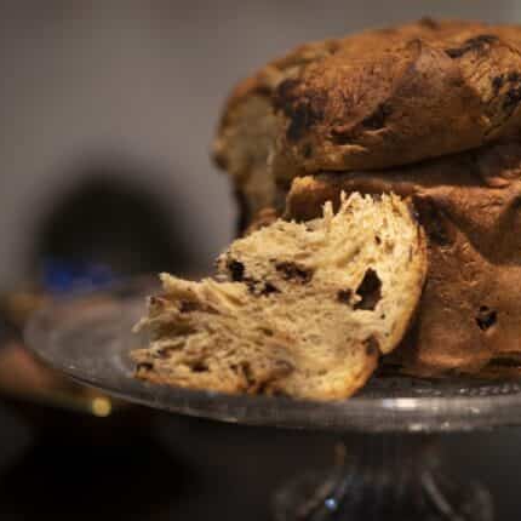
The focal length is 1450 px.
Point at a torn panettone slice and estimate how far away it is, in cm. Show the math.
Position in the image: (292, 307)
Edge pixels: (137, 372), (423, 251)
Size in the image = √((423 − 137)² + (372 − 251)²) = 311 px
True size ≈ 12.0 cm
Distance = focal length × true size ÷ size in the image = 1450 × 12.0 ÷ 311 = 55.9 cm
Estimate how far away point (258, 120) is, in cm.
67.0
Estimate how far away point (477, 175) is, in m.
0.607
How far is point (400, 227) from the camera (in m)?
0.579
